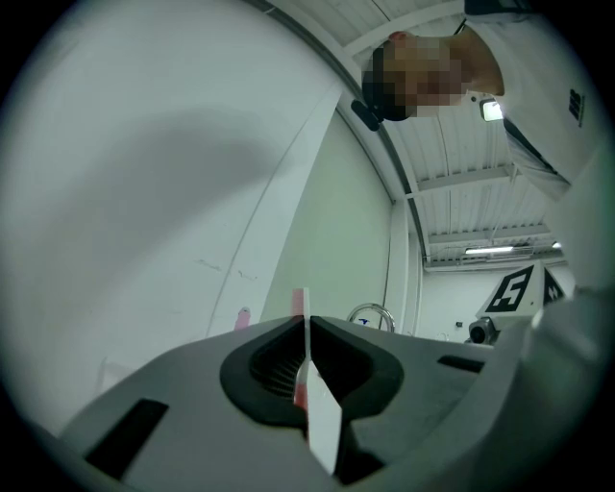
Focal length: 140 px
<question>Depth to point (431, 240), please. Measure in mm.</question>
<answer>Around 3041 mm.</answer>
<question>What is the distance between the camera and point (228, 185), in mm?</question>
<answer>About 255 mm.</answer>
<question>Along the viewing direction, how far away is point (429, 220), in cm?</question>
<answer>Approximately 260 cm.</answer>
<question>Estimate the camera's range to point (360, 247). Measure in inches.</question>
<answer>Looks like 40 in.</answer>
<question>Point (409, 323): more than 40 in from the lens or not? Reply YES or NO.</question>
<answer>YES</answer>
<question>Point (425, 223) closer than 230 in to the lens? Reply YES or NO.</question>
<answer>YES</answer>
